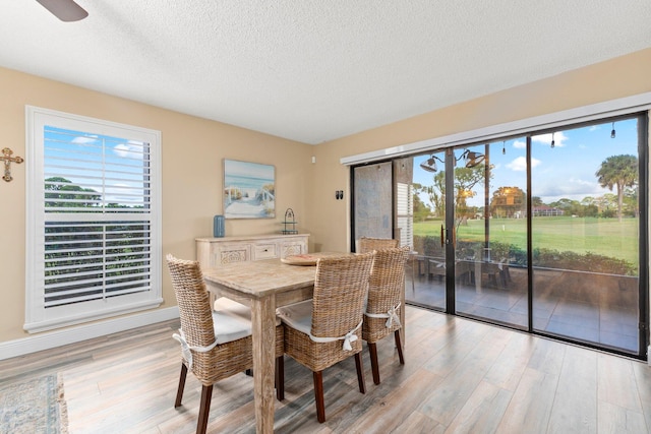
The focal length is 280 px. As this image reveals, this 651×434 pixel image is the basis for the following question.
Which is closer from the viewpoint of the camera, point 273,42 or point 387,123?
point 273,42

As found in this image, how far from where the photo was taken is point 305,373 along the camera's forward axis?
2.24m

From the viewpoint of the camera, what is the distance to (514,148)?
9.98 feet

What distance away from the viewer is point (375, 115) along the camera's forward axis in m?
3.72

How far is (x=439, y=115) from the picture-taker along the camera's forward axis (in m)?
3.49

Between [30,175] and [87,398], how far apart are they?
82.5 inches

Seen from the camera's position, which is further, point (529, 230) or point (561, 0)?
point (529, 230)

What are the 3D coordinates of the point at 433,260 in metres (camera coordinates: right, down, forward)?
(1.42, 0.57, 3.67)

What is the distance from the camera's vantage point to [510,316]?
3.10 meters

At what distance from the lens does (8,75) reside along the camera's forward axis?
8.29 feet

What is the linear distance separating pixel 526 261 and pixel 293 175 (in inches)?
139

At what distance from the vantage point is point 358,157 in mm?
4328

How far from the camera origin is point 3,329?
98.3 inches

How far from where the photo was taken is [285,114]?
367 centimetres

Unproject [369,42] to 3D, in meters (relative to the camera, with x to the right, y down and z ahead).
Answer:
(0.34, -1.35, 2.16)

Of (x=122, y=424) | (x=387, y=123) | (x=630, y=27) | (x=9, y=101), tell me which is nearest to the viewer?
(x=122, y=424)

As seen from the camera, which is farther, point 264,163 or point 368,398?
point 264,163

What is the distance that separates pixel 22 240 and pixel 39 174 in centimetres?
63

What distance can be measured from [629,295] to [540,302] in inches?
25.6

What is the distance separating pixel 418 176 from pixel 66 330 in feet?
14.2

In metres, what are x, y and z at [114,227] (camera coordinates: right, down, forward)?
(-2.31, 0.11, 3.06)

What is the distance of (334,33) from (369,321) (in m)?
2.17

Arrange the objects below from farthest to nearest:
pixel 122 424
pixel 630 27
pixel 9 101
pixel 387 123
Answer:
pixel 387 123 → pixel 9 101 → pixel 630 27 → pixel 122 424
